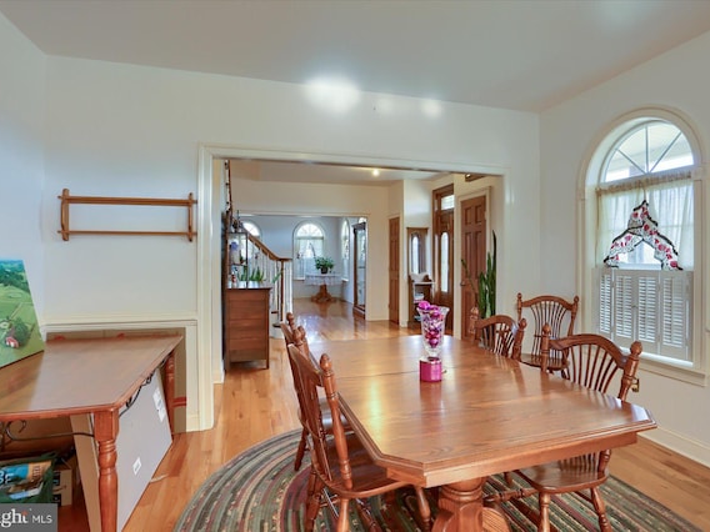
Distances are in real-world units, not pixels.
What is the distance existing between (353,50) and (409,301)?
511cm

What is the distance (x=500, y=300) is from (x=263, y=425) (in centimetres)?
244

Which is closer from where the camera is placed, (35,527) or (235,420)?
(35,527)

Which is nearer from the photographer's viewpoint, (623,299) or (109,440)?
(109,440)

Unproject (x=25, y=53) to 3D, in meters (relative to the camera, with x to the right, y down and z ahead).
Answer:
(-2.05, -1.33, 2.55)

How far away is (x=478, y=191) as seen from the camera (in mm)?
4729

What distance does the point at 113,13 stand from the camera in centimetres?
229

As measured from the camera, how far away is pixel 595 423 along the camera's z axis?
4.07 feet

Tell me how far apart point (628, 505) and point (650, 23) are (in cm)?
273

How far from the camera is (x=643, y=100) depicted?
2.78 m

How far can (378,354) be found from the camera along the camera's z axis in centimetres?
221

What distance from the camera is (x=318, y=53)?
2.69 m

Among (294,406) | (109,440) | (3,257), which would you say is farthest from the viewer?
(294,406)

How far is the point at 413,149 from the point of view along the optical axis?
11.3ft

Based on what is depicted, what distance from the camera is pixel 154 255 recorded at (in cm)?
293

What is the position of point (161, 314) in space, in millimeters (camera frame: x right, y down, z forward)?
(-1397, 350, 2916)

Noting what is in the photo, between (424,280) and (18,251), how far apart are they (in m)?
5.76

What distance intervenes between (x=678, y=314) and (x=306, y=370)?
2638mm

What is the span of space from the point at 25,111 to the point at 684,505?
14.4 feet

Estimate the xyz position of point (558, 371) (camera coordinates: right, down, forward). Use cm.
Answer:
(168, 87, 317)

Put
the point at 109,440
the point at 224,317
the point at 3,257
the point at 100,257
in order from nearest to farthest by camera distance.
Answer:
the point at 109,440, the point at 3,257, the point at 100,257, the point at 224,317

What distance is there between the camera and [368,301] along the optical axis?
7812 mm
